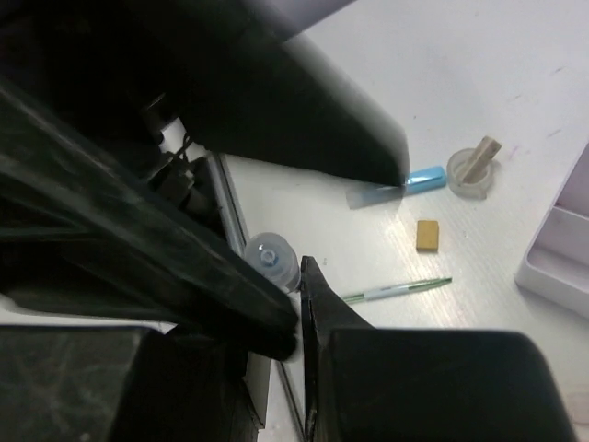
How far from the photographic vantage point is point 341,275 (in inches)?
16.66

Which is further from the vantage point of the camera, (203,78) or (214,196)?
(214,196)

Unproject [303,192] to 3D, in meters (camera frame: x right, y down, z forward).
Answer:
(0.001, -0.034, 0.485)

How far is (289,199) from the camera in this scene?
0.490m

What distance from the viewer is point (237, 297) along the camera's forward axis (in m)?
0.068

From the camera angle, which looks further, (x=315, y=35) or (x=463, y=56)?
(x=315, y=35)

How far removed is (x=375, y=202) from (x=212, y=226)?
231mm

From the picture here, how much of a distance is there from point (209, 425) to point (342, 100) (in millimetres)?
64

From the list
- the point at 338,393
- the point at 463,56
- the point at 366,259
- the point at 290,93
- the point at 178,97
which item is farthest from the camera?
the point at 463,56

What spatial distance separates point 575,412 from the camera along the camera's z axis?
0.300 meters

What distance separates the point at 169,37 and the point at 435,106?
44.2cm

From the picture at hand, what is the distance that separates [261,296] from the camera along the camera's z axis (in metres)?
0.070

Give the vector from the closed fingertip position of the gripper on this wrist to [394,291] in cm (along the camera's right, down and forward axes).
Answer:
(10.6, 6.0, 24.3)

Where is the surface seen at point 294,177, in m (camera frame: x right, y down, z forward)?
(-0.012, -0.057, 0.501)

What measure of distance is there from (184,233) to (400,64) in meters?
0.520

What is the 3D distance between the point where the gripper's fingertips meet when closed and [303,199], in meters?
0.335

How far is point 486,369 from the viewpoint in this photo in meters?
0.031

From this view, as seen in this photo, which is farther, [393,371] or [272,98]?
[272,98]

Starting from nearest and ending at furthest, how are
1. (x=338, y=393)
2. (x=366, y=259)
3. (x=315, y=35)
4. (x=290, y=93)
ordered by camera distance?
(x=338, y=393) < (x=290, y=93) < (x=366, y=259) < (x=315, y=35)

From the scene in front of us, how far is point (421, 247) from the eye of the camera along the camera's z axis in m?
0.392

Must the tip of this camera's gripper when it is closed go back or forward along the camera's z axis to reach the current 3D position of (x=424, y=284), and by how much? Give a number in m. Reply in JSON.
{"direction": "forward", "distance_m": 0.235}

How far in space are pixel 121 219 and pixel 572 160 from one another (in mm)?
457

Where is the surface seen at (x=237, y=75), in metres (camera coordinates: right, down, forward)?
(-0.015, -0.033, 0.082)

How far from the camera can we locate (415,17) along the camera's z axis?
1.749 feet

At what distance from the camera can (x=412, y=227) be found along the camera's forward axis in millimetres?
415

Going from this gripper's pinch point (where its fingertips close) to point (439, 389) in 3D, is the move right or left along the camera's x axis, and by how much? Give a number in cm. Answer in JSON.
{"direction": "right", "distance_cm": 1.7}

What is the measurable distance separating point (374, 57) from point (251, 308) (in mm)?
540
